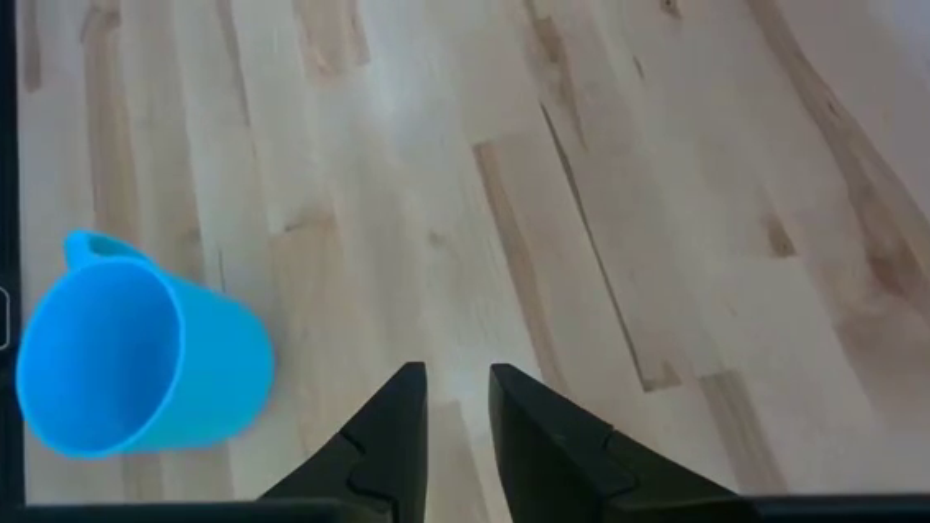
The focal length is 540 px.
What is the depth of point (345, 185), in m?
0.319
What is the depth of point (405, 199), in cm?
30.8
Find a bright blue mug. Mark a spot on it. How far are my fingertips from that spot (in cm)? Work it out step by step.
Where the fingertips would meet: at (472, 387), depth ≈ 10.9 cm
Bright blue mug: at (147, 361), depth ≈ 29.3 cm
Ahead = object depth - fingertip depth = 29.3 - 10.9 = 18.4 cm
Right of the fingertips ≈ -16.1 cm
Down from the fingertips ≈ 1.7 cm
Distance = √(ahead² + right² + down²) = √(18.4² + (-16.1)² + 1.7²) = 24.5 cm
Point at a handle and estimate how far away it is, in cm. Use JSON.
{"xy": [91, 245], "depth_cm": 25.9}
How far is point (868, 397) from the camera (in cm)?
23.1
